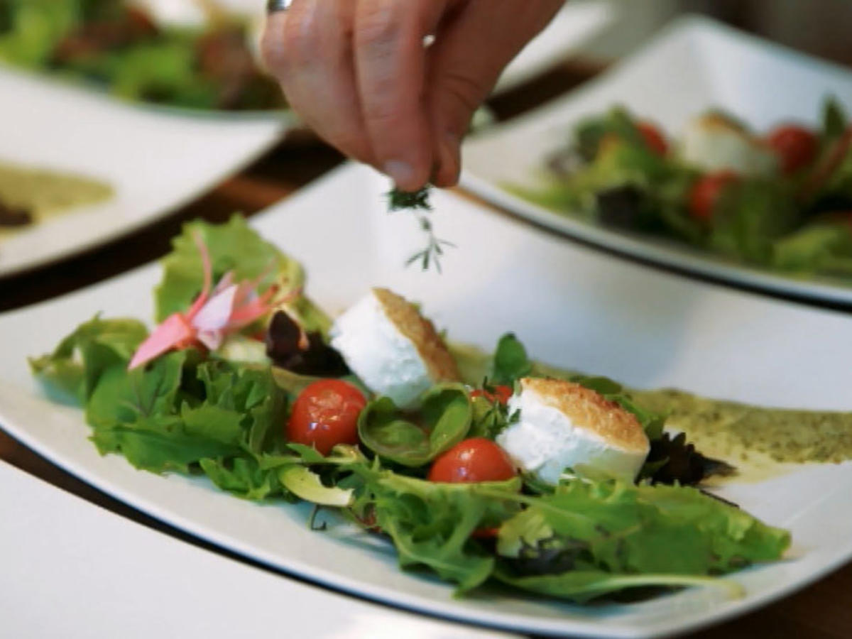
How far is the green salad leaf at [627, 538] from me, looking through this camera? Round it. Answer in a sentence.

It's roughly 54 centimeters from the lens.

distance from camera to the cherry tomato at [472, 463]? Round it. Tell me briefly.

58 centimeters from the camera.

